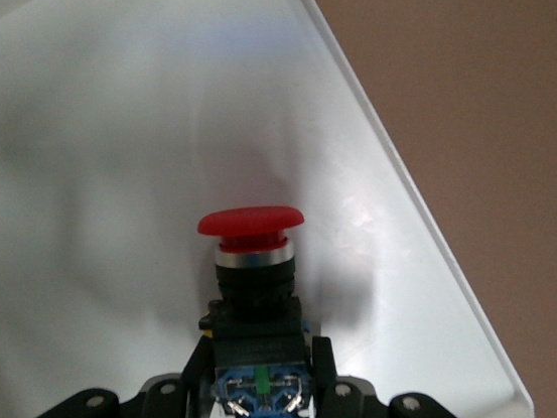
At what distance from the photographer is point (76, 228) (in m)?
0.167

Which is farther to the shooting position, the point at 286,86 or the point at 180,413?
the point at 286,86

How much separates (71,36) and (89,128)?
0.120ft

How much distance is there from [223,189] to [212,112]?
0.032 meters

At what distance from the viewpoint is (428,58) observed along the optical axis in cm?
19.5

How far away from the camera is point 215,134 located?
163 millimetres

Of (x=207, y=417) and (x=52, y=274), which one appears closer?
(x=207, y=417)

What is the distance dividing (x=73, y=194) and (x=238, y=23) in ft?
0.322

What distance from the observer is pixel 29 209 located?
16.7 cm

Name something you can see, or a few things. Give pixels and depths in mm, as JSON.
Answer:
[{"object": "button", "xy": [252, 224], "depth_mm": 139}, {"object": "drawer floor", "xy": [111, 126], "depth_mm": 163}]

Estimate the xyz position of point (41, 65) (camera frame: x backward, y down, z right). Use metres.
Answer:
(-0.161, -0.058, -0.095)

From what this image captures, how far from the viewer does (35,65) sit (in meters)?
0.161

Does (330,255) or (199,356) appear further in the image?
(330,255)

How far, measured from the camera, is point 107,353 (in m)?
0.172

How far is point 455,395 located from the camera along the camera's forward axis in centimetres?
17.3

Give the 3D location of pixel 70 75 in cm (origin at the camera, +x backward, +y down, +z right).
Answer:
(-16.1, -5.4, -8.4)

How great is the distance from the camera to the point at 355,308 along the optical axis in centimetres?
17.1

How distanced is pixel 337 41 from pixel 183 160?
0.319 feet
